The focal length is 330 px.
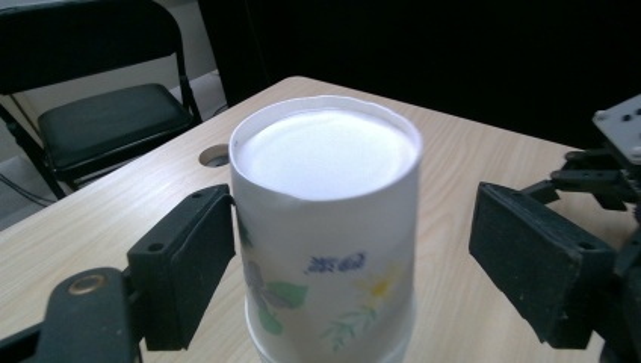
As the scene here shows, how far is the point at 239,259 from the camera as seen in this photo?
0.289 metres

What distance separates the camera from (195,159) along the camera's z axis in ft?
1.349

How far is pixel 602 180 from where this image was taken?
0.258 m

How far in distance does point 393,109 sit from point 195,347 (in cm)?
39.4

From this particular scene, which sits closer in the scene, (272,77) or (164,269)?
(164,269)

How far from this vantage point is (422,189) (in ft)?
1.153

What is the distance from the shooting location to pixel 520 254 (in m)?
0.078

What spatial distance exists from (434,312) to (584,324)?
0.641 feet

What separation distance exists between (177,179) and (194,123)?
2.355 feet

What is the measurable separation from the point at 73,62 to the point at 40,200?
2.497ft

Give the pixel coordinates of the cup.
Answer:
(325, 159)

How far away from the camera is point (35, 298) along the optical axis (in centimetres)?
26.8

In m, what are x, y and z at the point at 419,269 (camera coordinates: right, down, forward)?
(0.083, 0.074, 0.275)

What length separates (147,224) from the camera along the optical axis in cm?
32.8

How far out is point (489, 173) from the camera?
36.9 cm

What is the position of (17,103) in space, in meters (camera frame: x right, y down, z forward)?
(-1.045, -0.270, 1.123)

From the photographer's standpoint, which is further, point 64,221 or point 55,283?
point 64,221

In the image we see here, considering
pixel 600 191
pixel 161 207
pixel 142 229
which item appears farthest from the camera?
pixel 161 207
